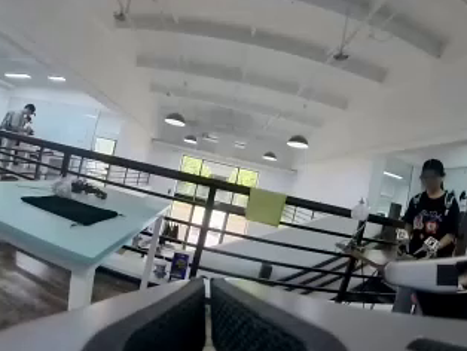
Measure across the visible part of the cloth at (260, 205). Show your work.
Real size ≈ 29.2 cm
Edges: (247, 203), (282, 210)
Size in the image = √((282 - 247)² + (210 - 203)²) = 36 px
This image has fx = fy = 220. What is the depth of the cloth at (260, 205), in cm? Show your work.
Distance from the camera = focal length · real size / size in the image = 220 · 29.2 / 36 = 178.4 cm
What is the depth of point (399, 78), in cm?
338.1
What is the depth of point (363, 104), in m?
4.673
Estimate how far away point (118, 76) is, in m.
4.878
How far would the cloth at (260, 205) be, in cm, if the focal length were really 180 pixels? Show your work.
Distance from the camera = focal length · real size / size in the image = 180 · 29.2 / 36 = 146.0 cm
